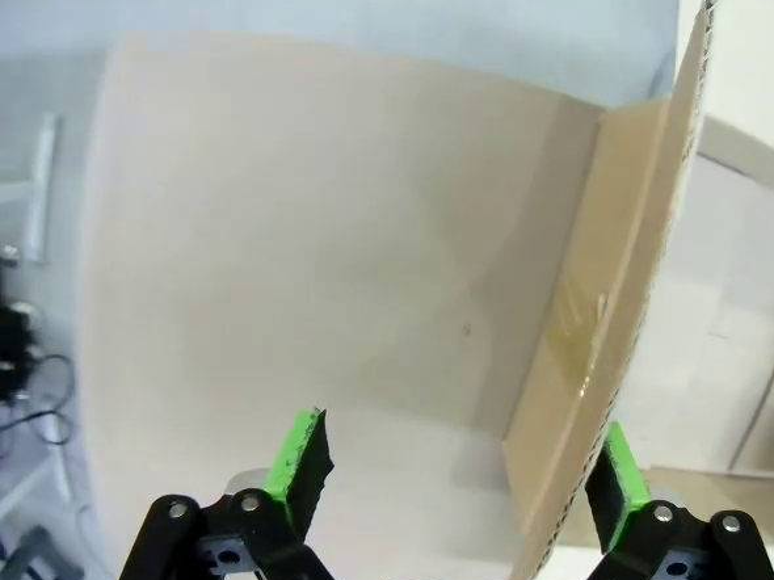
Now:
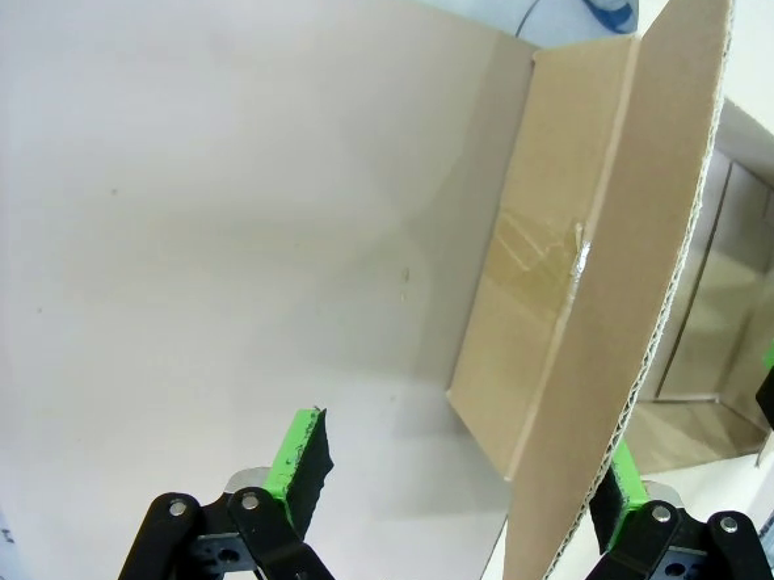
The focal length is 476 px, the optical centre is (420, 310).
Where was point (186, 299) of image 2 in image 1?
[270, 332]
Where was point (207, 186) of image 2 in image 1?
[290, 238]
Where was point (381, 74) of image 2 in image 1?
[444, 140]
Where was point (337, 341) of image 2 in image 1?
[400, 384]
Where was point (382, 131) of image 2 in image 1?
[446, 195]
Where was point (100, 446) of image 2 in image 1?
[187, 445]
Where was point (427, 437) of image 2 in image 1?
[481, 483]
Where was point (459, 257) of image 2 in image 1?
[520, 316]
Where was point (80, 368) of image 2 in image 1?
[177, 377]
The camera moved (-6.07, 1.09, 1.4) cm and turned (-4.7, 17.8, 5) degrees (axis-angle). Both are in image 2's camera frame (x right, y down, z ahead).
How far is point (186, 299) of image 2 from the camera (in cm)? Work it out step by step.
Match in image 1: (270, 332)
Lens distortion: too large to triangulate
Depth ≈ 27.1 cm
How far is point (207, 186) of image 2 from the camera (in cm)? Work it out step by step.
Match in image 1: (290, 238)
Lens distortion: too large to triangulate
Depth ≈ 25.4 cm
